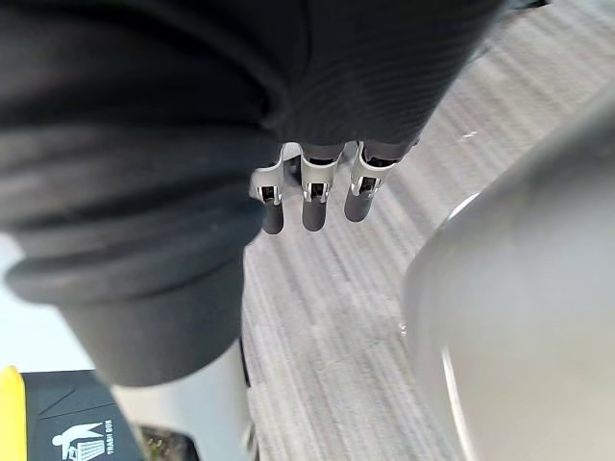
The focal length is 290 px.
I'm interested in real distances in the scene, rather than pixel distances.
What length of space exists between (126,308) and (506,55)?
2.620 feet

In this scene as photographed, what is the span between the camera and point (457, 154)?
593mm

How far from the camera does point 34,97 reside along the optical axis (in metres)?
0.037

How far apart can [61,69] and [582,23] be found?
0.840 meters

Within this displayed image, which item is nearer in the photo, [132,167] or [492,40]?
[132,167]

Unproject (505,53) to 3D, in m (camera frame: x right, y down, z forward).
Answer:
(0.419, -0.383, 0.587)

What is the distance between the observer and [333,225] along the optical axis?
0.710m

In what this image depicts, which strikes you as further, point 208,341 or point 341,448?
point 341,448

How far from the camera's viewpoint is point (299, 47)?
0.177ft

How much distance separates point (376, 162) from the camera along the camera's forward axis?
0.133 m

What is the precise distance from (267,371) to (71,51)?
2.535ft

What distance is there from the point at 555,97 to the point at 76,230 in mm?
742

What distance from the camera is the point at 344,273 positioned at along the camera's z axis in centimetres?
66.7

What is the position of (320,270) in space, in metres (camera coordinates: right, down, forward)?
(0.051, 0.069, 0.703)

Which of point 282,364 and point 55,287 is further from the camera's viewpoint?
point 282,364

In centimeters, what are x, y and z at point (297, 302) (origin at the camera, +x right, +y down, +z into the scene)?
(-0.5, 14.9, 71.9)

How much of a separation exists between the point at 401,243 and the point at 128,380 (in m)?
0.606

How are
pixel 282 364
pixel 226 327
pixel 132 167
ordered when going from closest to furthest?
pixel 132 167 → pixel 226 327 → pixel 282 364

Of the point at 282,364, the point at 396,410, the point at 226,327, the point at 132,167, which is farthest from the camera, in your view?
the point at 282,364

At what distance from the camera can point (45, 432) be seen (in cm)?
52.3

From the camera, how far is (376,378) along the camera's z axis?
585 mm

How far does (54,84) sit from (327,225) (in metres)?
0.689

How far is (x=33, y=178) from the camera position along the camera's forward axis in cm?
4.3
